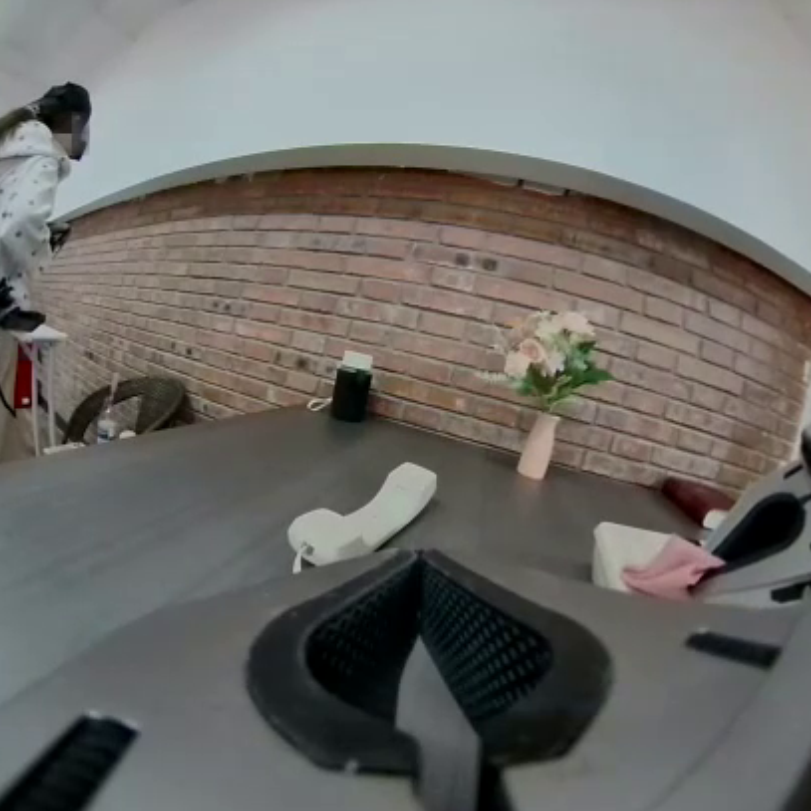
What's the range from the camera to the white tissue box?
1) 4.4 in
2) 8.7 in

2) 8.7 in

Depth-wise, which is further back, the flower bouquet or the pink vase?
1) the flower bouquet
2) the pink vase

2) the pink vase

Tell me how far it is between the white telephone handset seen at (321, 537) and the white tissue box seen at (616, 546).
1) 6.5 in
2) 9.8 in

2) 9.8 in

